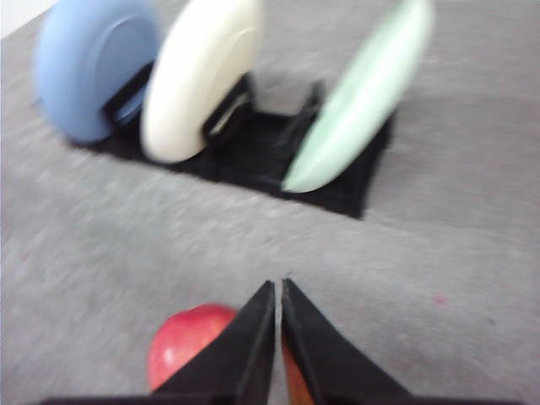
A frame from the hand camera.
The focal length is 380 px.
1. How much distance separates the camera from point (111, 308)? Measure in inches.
14.7 in.
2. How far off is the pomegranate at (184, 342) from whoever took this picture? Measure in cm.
26.7 cm.
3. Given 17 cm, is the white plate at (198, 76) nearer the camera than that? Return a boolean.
False
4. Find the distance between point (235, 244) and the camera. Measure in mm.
386 mm.
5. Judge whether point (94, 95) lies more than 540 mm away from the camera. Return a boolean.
False
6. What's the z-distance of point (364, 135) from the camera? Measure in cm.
25.8 cm.
